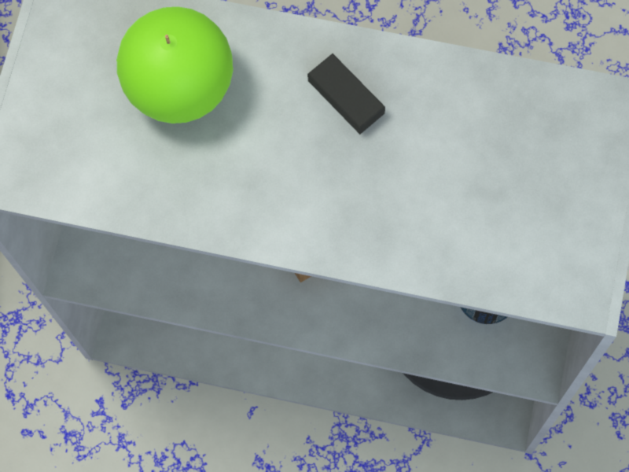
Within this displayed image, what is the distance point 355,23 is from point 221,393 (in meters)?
0.45

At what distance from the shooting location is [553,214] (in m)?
1.06

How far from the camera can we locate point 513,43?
1.67m

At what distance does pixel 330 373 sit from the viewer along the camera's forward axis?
155.5cm

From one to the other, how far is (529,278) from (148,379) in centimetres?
62.4

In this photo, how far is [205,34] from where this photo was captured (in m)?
1.04

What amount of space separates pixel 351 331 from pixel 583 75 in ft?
1.10

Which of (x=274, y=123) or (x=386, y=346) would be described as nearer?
(x=274, y=123)

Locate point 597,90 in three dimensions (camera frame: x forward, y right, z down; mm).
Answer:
(1091, 209, -108)

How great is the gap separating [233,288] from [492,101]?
13.35 inches

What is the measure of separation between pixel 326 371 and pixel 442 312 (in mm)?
278

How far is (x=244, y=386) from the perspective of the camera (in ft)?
5.10

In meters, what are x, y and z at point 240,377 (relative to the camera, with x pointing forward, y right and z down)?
(1.556, -0.077, 0.150)

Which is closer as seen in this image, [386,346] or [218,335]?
[386,346]

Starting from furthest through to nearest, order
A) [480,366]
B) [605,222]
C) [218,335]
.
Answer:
[218,335]
[480,366]
[605,222]

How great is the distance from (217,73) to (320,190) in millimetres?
114

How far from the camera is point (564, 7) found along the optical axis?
5.520 ft

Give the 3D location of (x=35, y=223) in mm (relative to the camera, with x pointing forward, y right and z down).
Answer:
(1253, -236, -11)

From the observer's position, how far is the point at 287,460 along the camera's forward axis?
153.7 cm

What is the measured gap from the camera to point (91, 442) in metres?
1.55

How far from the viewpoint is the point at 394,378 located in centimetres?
155.2

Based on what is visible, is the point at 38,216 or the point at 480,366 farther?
the point at 480,366

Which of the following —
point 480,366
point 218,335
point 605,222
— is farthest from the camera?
point 218,335
